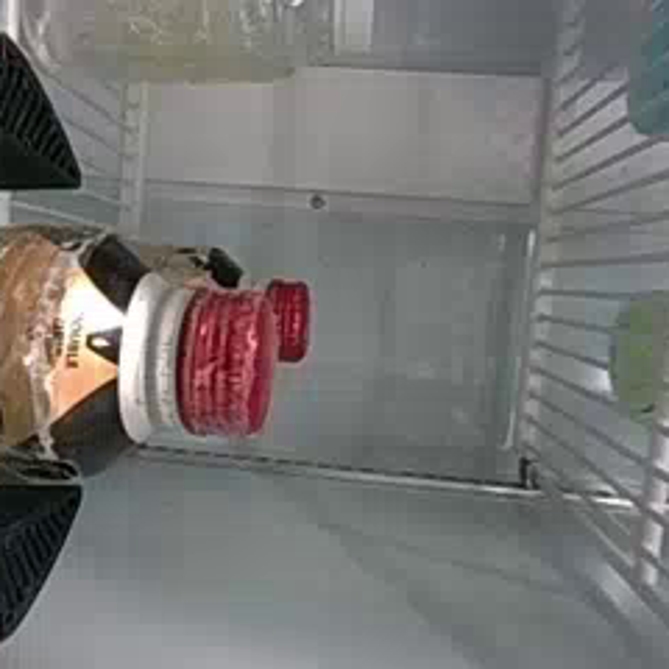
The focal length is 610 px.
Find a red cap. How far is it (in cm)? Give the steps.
Pixel: (229, 344)
Endpoints: (222, 433), (232, 294)
Apparent size = sqrt((232 - 222)^2 + (433 - 294)^2) = 139 px
Physical size: about 3.3 cm
Depth = focal length * physical size / apparent size = 610 * 3.3 / 139 = 14.5 cm
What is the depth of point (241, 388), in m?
0.14
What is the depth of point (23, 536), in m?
0.15
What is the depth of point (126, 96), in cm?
41.1
